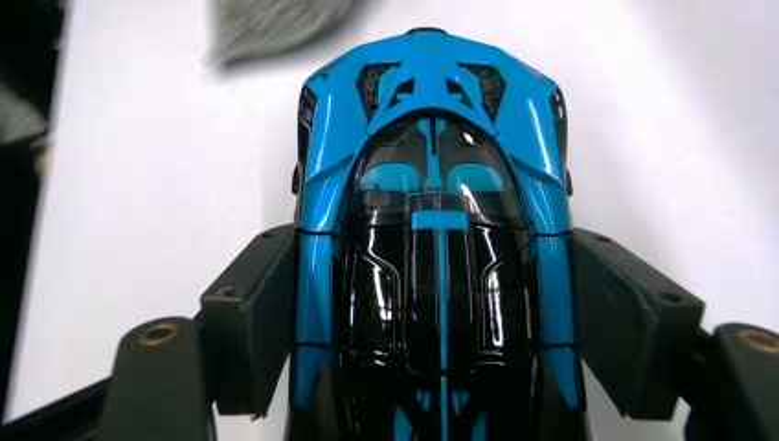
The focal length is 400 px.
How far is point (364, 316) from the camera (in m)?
0.076
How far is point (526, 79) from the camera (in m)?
0.090
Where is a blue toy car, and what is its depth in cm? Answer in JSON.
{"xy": [430, 180], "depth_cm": 8.2}
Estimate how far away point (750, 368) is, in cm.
5.2
